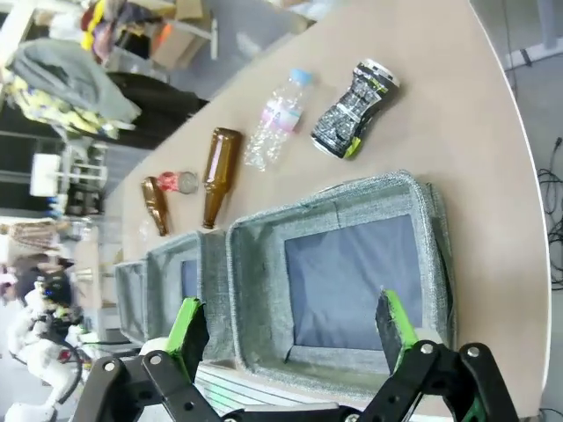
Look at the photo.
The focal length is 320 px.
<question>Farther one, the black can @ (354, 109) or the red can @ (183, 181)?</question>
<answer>red can</answer>
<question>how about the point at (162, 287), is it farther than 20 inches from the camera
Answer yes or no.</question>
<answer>yes</answer>
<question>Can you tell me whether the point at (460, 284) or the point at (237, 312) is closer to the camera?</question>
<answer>point at (460, 284)</answer>
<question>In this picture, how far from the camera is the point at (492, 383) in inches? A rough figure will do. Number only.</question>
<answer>3</answer>
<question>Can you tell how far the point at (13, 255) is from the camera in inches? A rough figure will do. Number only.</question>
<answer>132</answer>
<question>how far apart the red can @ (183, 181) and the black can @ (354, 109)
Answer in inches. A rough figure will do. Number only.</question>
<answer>18</answer>
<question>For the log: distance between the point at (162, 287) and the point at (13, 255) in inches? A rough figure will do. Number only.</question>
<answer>174</answer>
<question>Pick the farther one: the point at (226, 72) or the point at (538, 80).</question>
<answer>point at (226, 72)</answer>
